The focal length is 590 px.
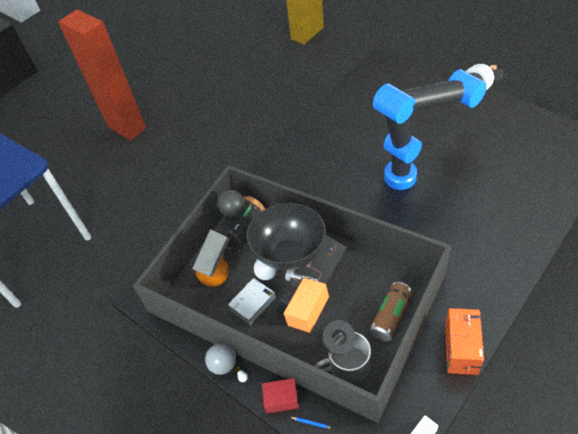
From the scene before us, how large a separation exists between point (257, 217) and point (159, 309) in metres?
0.307

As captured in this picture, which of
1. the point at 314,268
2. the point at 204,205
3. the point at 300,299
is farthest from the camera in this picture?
the point at 204,205

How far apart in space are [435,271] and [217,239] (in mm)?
495

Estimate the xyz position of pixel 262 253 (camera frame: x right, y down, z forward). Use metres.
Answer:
(-0.062, 0.085, 1.361)

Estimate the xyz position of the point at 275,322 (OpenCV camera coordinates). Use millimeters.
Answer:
(-32, 244, 1366)

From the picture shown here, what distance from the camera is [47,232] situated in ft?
8.474

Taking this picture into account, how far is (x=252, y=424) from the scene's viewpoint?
1.972m

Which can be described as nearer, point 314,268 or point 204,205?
point 314,268

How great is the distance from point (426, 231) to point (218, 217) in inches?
21.30

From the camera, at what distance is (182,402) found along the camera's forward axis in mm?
2047

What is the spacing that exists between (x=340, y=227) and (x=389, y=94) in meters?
0.347

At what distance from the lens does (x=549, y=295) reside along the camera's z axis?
2146 millimetres

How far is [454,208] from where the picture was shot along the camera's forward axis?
4.971ft

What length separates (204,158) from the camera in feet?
9.053

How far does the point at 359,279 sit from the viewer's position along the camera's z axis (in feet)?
4.631

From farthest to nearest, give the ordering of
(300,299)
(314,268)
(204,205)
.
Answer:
1. (204,205)
2. (314,268)
3. (300,299)

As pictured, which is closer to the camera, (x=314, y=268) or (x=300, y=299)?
(x=300, y=299)

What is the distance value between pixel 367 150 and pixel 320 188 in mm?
188

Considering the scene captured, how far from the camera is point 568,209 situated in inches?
58.13

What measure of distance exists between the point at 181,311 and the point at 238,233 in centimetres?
25.4

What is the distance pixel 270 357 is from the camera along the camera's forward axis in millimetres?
1224

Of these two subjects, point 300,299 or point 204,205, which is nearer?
point 300,299

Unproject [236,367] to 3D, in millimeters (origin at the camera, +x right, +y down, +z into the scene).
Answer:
(-116, 332, 1293)
